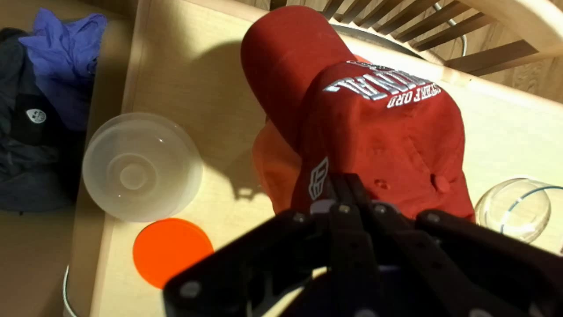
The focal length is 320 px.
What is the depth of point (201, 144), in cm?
58.1
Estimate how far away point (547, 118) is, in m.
0.594
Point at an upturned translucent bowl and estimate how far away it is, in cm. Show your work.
Position in the image: (142, 167)
Endpoints: (137, 222), (147, 113)
Apparent span = √((147 - 137)² + (222 - 113)²) = 109 px
True span ≈ 18.6 cm
Distance from the camera = focal length · true span / apparent span = 320 · 18.6 / 109 = 54.6 cm
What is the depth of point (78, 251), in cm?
68.1
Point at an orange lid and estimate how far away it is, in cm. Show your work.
Position in the image: (172, 251)
Endpoints: (136, 269), (198, 226)
Apparent span = √((198 - 136)² + (269 - 226)²) = 75 px
True span ≈ 14.7 cm
Distance from the camera = focal length · true span / apparent span = 320 · 14.7 / 75 = 62.7 cm
